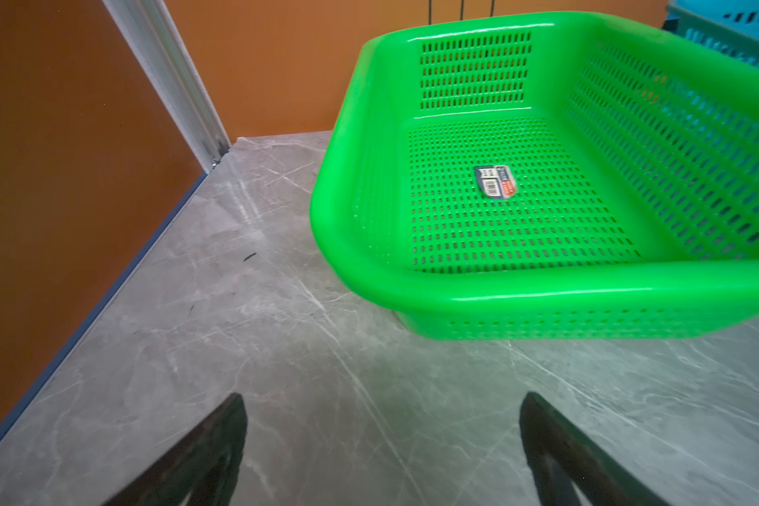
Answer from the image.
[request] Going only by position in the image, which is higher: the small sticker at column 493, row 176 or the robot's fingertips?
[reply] the small sticker at column 493, row 176
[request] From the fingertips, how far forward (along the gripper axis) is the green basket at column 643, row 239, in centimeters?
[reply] about 13.6 cm
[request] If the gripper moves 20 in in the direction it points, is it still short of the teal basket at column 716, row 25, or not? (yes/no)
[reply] no
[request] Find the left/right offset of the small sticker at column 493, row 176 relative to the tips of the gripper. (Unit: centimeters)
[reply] 11.1 cm to the right
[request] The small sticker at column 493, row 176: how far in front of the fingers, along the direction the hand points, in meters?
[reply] about 0.228 m
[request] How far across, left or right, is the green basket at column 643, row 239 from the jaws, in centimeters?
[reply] 20.0 cm to the right
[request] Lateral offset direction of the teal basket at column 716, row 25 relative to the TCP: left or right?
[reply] right
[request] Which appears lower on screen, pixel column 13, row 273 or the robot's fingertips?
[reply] the robot's fingertips
